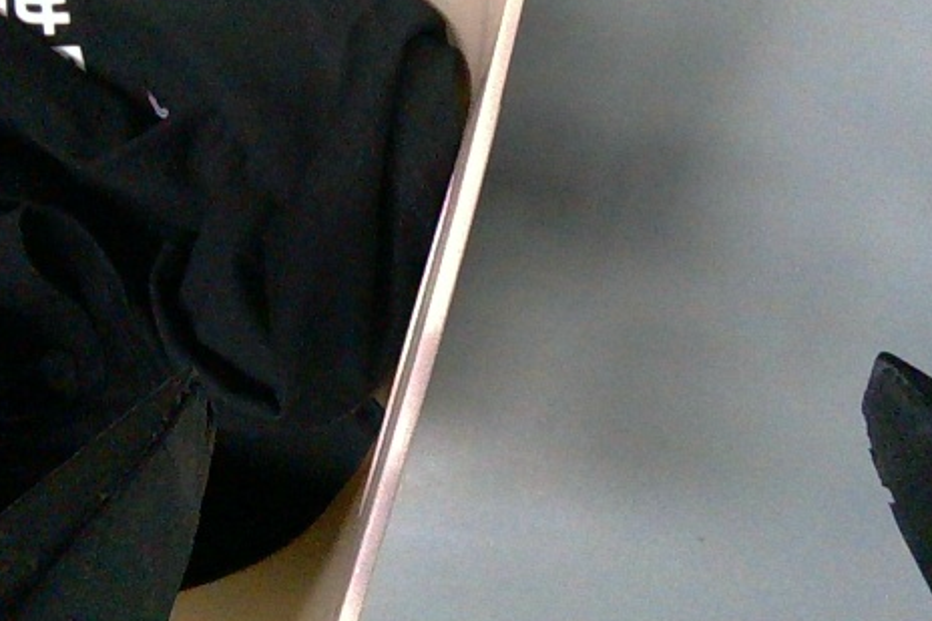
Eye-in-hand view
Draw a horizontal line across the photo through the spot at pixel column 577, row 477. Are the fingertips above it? yes
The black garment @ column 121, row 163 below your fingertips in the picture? no
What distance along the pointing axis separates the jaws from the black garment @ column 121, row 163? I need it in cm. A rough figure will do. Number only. 21
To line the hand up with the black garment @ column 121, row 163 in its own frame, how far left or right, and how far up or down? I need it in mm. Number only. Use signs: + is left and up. (141, -77)
